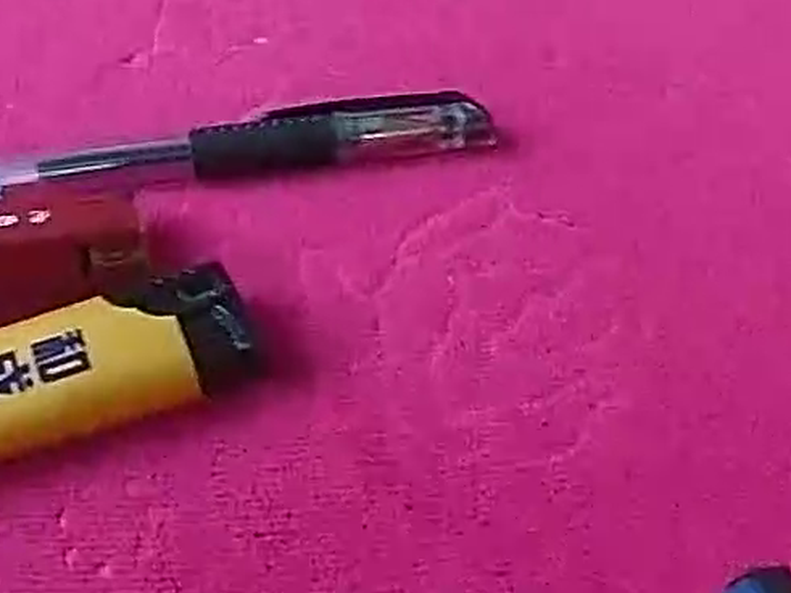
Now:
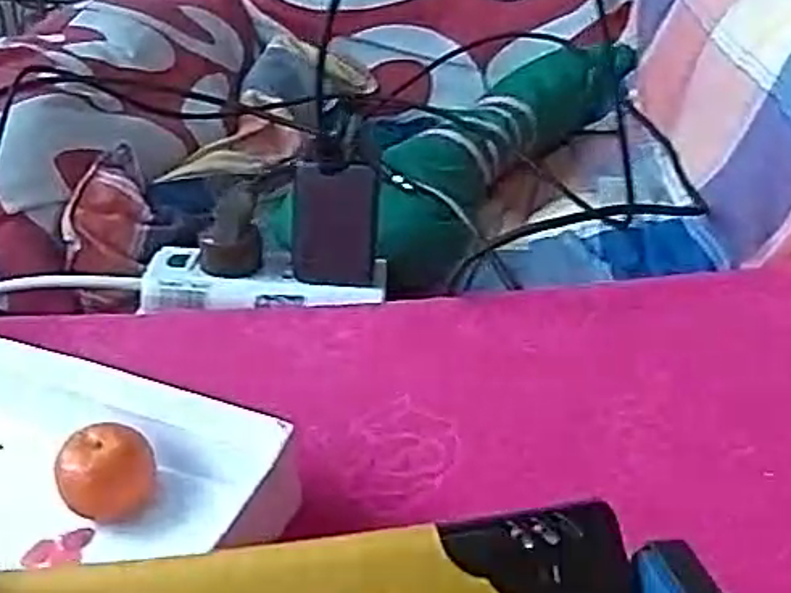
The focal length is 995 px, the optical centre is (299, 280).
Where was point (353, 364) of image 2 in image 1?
out of view
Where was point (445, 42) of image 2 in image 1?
out of view
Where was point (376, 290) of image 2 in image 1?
out of view
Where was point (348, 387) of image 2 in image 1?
out of view
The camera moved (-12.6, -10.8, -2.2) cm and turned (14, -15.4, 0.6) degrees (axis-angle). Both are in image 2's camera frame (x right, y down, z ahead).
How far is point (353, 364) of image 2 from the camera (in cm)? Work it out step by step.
Match in image 1: out of view, so can't triangulate
Depth ≈ 43.7 cm
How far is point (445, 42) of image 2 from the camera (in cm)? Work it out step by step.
Match in image 1: out of view, so can't triangulate
Depth ≈ 77.9 cm
